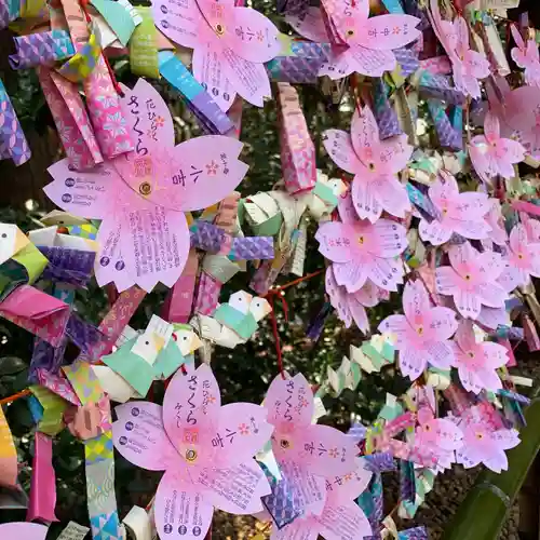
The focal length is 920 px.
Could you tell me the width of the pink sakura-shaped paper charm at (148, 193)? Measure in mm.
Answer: Approx. 106 millimetres
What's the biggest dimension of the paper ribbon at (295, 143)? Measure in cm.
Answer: Approx. 7.6 centimetres
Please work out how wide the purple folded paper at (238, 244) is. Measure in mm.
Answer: Approx. 14 millimetres
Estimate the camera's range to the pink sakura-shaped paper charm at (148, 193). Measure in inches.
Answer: Approx. 21.6 inches
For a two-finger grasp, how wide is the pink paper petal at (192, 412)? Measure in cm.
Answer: Approx. 3.5 centimetres
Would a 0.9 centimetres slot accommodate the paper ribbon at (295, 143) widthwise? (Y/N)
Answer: N
